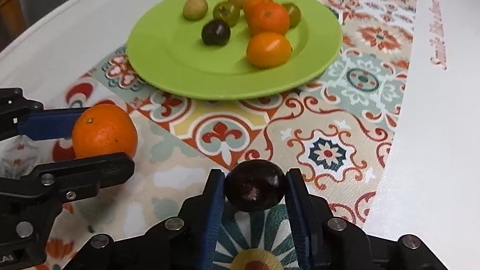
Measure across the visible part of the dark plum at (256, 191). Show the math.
Real size ≈ 2.5 cm
Edge pixels: (250, 160), (260, 211)
Size in pixels = √((260 − 250)² + (211 − 160)²) = 52 px
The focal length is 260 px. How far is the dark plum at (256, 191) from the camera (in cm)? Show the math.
Distance = focal length × real size / size in pixels = 260 × 2.5 / 52 = 12.5 cm
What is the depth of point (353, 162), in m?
0.165
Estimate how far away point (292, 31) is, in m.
0.257
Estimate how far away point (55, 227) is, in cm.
12.4
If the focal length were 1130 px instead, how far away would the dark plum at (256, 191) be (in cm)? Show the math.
Distance = focal length × real size / size in pixels = 1130 × 2.5 / 52 = 54.3 cm
